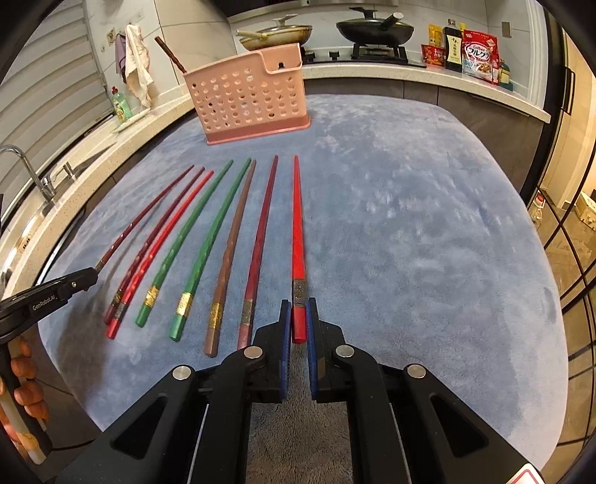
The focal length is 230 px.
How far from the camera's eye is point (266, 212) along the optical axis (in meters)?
0.217

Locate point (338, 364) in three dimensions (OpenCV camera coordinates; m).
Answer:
(0.013, 0.037, 0.068)

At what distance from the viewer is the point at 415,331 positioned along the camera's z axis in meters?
0.129

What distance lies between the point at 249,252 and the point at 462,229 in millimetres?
191

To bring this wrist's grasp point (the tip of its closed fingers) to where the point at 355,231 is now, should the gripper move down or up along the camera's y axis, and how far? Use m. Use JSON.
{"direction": "up", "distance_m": 0.052}

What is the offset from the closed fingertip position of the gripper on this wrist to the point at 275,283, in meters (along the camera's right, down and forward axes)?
(-0.019, -0.012, 0.040)

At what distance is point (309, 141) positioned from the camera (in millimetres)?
304

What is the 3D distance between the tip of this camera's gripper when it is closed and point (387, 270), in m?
0.074

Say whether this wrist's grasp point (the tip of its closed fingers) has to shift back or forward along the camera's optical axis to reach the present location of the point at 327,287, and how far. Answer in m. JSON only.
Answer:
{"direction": "forward", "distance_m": 0.031}

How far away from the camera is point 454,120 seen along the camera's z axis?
0.331 meters

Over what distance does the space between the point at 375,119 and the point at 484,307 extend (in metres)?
0.339

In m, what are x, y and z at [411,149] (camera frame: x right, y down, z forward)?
(0.149, -0.134, 0.261)

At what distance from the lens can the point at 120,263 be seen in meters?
0.208

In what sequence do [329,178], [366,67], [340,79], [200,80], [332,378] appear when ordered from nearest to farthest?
[332,378] < [329,178] < [200,80] < [366,67] < [340,79]

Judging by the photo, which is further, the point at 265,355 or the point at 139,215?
the point at 139,215

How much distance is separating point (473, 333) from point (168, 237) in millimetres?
288

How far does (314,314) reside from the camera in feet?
0.329

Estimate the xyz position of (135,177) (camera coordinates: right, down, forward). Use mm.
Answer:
(-321, -143, 352)

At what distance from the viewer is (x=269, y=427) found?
0.105 m

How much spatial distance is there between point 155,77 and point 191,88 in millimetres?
698

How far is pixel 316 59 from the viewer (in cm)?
64.6

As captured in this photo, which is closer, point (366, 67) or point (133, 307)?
point (133, 307)

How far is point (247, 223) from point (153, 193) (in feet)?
0.634

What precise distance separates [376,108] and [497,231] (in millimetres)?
344

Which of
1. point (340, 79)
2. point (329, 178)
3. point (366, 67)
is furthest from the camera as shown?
point (340, 79)

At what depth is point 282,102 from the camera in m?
0.301

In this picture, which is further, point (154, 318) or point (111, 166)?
point (111, 166)
